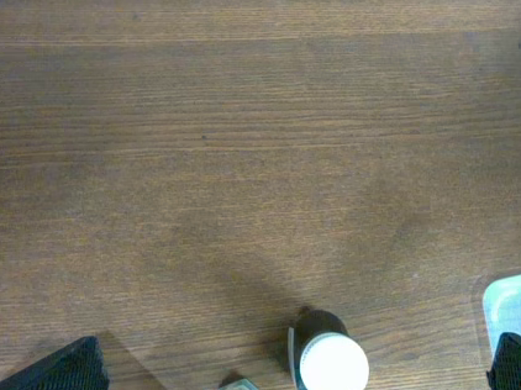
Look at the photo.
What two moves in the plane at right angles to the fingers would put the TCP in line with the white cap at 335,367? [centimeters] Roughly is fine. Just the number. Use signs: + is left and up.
-2, -7
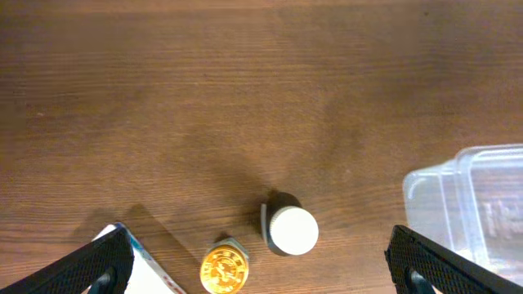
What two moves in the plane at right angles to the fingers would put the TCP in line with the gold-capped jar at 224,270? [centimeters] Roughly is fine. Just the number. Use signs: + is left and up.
3, -12
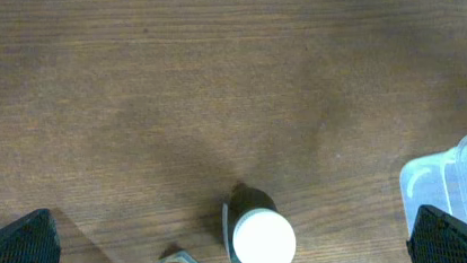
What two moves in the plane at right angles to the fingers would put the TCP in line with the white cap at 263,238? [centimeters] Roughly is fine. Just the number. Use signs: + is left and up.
-1, -7
